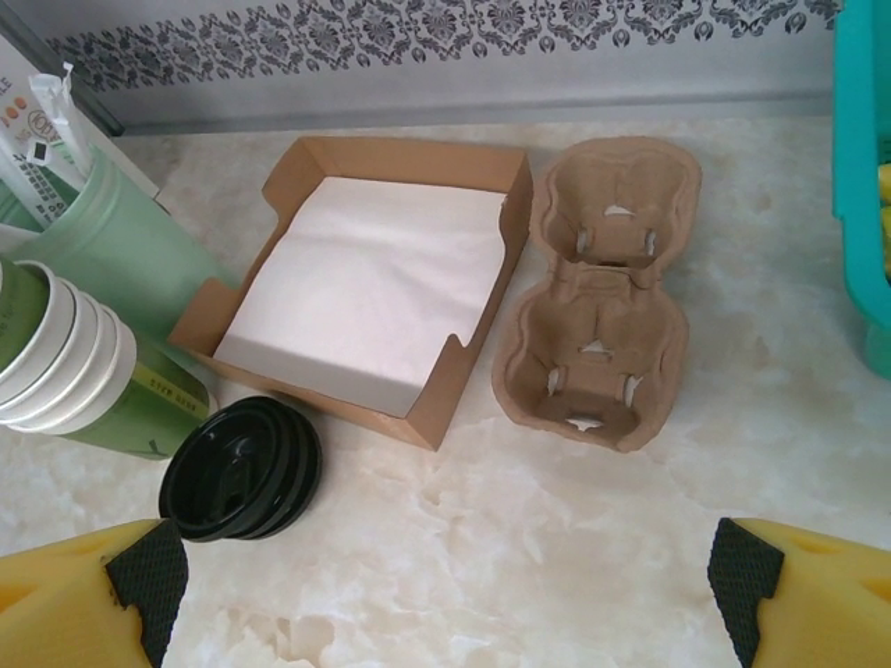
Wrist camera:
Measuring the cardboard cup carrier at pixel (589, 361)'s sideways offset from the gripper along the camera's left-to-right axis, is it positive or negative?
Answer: positive
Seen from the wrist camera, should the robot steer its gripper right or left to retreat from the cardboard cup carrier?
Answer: left
